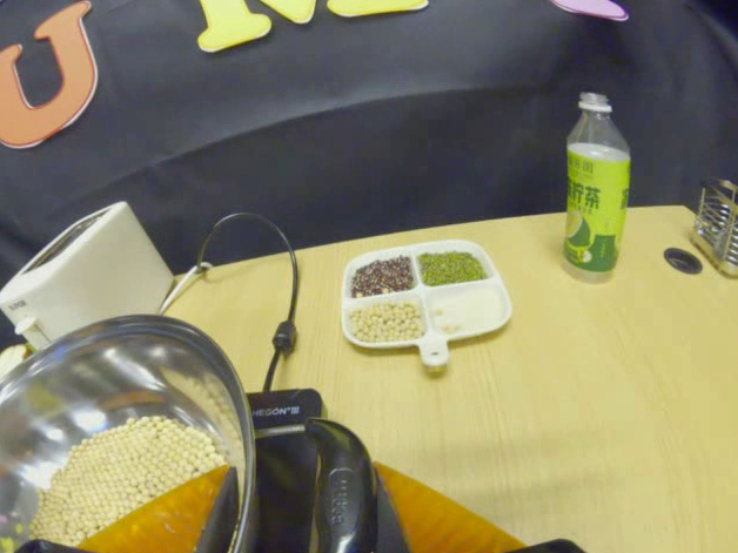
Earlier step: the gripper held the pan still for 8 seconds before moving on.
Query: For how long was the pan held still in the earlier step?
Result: 8 seconds
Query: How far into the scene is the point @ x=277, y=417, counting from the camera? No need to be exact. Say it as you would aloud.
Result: Twenty-one centimetres
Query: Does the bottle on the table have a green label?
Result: Yes, it does.
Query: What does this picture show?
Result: A light wooden table holds a white divided dish of beans, a bottle with a green label, a white toaster and a metal pan of pale beans, in front of a dark backdrop with colourful letters.
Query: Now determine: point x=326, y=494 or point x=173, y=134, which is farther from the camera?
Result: Point x=173, y=134
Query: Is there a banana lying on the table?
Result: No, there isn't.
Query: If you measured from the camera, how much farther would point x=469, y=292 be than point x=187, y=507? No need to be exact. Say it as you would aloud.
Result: Twenty-seven centimetres
